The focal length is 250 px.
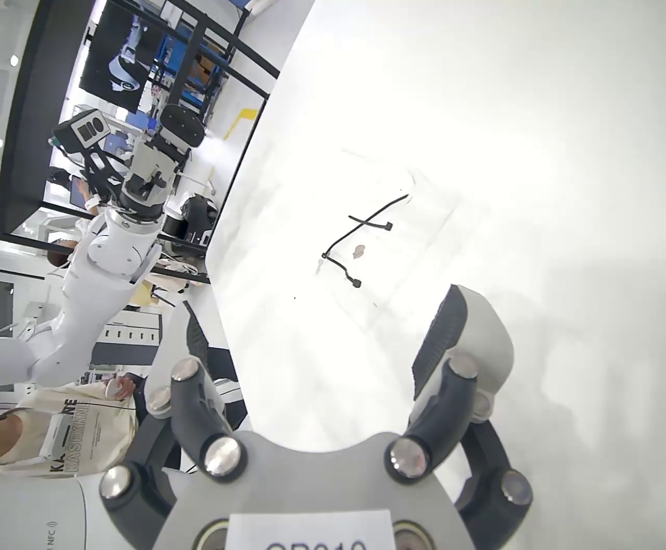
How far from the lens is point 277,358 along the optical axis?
0.923 ft

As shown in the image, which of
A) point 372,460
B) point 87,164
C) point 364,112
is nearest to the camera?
point 372,460

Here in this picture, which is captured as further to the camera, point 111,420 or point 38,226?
point 38,226

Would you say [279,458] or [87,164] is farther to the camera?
[87,164]

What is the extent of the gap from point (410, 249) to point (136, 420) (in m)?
1.287

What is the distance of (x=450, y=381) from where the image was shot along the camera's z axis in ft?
0.239

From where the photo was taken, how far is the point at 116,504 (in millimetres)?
60

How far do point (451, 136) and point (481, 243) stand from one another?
89 millimetres

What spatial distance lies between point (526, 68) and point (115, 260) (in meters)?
0.543

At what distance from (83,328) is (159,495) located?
1.724ft

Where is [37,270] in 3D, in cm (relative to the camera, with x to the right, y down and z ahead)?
(-407.9, -20.2, 352.4)

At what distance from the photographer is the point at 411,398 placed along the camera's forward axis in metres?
0.163

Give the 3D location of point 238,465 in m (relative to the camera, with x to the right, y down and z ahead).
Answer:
(-0.018, 0.042, 0.059)

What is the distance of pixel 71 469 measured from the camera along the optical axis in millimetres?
798

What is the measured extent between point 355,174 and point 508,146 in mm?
133

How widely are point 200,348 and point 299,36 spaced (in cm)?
60.2

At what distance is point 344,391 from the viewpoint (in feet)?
0.670

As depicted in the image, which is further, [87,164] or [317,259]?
[87,164]

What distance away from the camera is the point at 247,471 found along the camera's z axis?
6.0 cm

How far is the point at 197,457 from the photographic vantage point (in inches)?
2.47

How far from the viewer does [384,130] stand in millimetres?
231

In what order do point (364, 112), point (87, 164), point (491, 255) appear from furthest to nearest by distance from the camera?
point (87, 164) > point (364, 112) > point (491, 255)

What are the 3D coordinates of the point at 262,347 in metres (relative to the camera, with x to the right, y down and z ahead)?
(-0.068, 0.080, 0.311)
